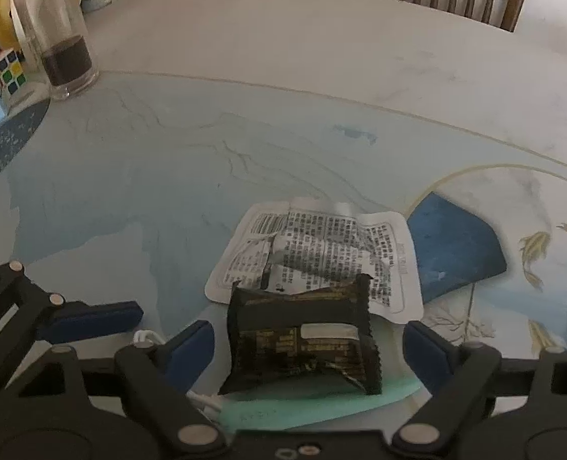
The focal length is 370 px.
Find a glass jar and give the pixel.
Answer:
(54, 26)

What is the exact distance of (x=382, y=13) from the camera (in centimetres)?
42.6

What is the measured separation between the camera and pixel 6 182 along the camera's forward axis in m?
0.267

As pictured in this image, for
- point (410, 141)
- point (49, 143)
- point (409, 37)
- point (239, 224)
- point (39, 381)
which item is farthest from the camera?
point (409, 37)

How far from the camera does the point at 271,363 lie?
148 mm

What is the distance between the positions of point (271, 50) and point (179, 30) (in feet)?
0.468

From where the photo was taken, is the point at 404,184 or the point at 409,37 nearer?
the point at 404,184

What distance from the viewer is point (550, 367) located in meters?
0.066

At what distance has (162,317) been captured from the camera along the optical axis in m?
0.191

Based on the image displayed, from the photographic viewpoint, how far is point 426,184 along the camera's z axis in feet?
0.790

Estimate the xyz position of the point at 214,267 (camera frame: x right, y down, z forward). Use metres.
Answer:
(-0.038, 0.021, 0.207)

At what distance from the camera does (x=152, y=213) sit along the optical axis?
0.235m

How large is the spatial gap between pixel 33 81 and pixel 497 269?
1.755 feet

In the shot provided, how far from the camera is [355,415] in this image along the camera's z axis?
0.156 meters

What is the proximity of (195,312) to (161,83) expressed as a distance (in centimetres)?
24.4

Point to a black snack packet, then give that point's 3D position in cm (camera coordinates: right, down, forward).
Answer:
(301,341), at (0.7, 4.5, 14.8)

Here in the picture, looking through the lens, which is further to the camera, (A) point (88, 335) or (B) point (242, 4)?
(B) point (242, 4)

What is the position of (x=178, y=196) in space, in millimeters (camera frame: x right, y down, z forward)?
(-70, -22, 242)

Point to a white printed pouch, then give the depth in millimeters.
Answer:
[319,248], 187 millimeters

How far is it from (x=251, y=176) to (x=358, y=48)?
217 millimetres
